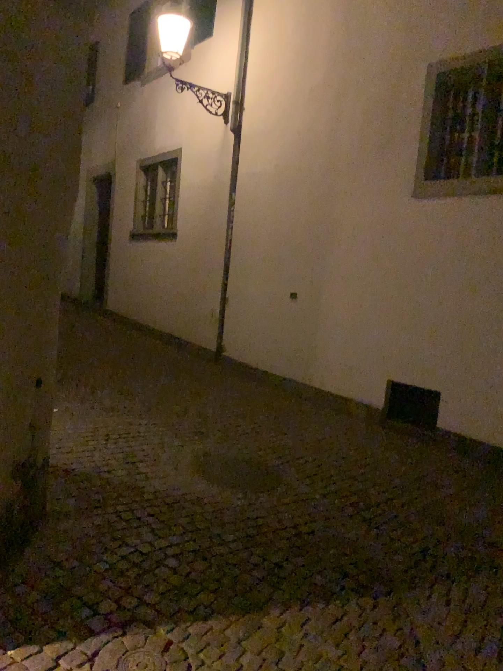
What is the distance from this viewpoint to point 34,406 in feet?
9.78

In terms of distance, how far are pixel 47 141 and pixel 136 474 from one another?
2372 millimetres

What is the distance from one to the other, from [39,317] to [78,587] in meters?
1.35

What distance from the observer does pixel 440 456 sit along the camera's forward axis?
495 cm

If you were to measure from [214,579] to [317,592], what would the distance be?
21.0 inches

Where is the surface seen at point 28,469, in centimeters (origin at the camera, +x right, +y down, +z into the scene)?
(-120, 76, 303)

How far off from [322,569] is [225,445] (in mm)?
1920

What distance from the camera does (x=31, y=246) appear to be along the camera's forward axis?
9.18 feet

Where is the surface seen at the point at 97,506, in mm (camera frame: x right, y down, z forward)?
(-961, 1111, 3490)

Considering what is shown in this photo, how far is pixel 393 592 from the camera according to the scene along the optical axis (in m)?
2.97

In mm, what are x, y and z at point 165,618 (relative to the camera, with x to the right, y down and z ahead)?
(-387, 1314, 2525)

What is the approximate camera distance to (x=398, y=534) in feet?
11.9

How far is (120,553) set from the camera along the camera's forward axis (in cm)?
300

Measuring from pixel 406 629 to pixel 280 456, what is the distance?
2.21 m

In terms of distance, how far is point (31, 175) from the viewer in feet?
8.97

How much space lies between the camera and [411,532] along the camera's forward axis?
3.65 metres

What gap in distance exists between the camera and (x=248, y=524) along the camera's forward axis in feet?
11.6
